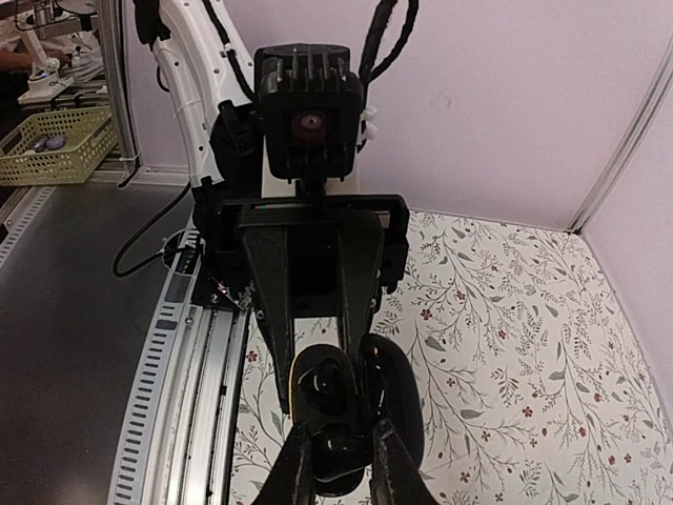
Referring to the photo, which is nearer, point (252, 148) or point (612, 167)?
point (252, 148)

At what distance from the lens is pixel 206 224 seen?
16.40 inches

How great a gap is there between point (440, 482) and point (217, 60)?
495 millimetres

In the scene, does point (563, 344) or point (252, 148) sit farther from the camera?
point (563, 344)

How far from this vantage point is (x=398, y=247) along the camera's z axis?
0.186m

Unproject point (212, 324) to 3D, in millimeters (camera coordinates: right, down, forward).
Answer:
(-164, 97, 444)

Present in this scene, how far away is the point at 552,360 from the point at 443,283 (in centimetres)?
22.0

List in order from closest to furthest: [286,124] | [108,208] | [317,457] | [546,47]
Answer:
[317,457], [286,124], [546,47], [108,208]

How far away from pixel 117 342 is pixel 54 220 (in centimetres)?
31.5

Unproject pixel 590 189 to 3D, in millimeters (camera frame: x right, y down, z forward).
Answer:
(595, -142, 694)

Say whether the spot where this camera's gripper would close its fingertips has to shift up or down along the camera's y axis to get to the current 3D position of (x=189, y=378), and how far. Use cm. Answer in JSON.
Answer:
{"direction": "down", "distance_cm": 10.1}

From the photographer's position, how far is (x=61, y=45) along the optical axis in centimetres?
76.0

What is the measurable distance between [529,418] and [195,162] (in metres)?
0.541

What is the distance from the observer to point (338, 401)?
0.346 feet

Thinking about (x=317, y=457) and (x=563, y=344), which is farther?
(x=563, y=344)

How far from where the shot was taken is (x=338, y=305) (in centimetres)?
14.8

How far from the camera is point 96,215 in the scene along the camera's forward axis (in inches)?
21.29

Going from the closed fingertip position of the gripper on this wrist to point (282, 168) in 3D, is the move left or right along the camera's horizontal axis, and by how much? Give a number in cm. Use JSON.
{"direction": "left", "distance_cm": 2.4}

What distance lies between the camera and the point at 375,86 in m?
0.558

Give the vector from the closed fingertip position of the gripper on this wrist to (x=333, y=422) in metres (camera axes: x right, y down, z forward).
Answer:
(-0.003, 0.000, 0.008)

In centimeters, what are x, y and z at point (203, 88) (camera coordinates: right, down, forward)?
(-12.3, -14.7, 28.9)

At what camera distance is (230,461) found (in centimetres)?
33.2

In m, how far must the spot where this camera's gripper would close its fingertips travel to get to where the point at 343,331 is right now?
0.050

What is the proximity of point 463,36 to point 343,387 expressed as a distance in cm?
57.8

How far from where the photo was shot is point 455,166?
2.197ft

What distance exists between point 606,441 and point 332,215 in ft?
1.786

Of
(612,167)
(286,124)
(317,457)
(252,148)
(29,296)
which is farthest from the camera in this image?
(612,167)
